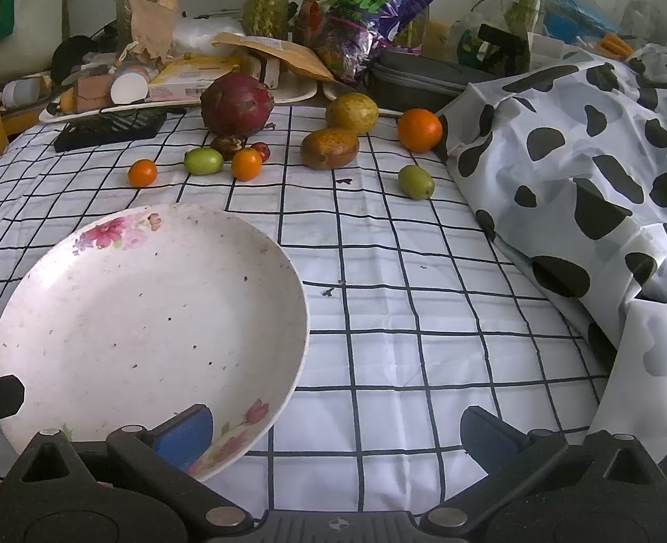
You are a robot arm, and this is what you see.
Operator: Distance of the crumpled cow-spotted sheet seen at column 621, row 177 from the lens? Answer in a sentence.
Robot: It's roughly 31 cm from the lens.
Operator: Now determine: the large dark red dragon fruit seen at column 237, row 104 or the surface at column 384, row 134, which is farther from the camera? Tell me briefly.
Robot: Looks like the surface at column 384, row 134.
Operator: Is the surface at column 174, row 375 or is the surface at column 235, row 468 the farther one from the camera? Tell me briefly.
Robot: The surface at column 174, row 375, I'd say.
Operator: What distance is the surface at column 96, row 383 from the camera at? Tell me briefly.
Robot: 18 cm.
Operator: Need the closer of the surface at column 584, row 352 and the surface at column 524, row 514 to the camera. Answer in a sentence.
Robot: Pretty sure it's the surface at column 524, row 514.
